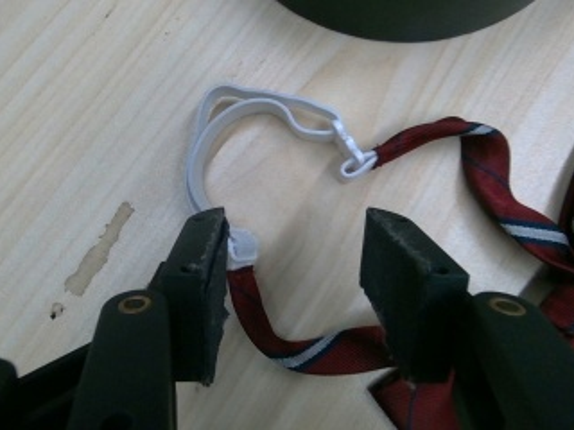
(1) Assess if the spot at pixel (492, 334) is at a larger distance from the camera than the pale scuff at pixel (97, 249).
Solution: nope
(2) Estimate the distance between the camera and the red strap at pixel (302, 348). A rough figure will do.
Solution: In this image, the depth of the red strap at pixel (302, 348) is roughly 5 in.
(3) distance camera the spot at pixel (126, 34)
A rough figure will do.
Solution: The spot at pixel (126, 34) appears at a camera distance of 6 in.
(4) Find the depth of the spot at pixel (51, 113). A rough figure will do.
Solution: In this image, the depth of the spot at pixel (51, 113) is roughly 6 in.
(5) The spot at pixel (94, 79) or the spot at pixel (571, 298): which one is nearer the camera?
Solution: Measured from the camera, the closer of the spot at pixel (94, 79) and the spot at pixel (571, 298) is the spot at pixel (571, 298).
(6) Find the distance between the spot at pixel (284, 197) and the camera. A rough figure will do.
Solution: From the viewpoint of this photo, the spot at pixel (284, 197) is 6 in away.
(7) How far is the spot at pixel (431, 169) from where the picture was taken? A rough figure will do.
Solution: The camera sees the spot at pixel (431, 169) at a depth of 6 in.
